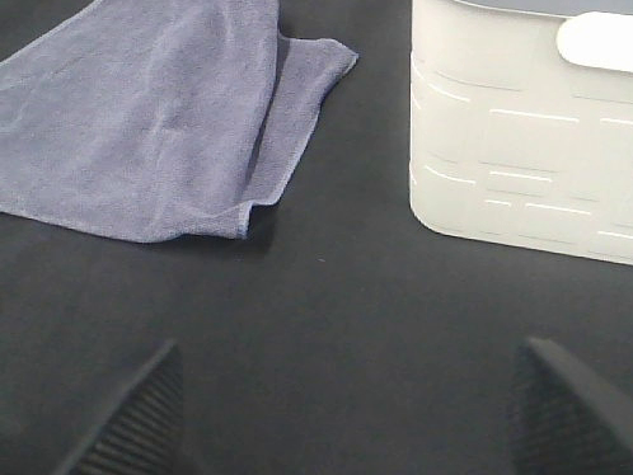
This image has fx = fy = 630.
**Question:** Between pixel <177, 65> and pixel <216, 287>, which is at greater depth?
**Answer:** pixel <177, 65>

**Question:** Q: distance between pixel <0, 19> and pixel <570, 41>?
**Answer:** 0.553 metres

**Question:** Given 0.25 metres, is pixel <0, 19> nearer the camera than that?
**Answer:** no

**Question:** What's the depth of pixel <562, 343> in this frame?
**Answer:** 0.395 metres

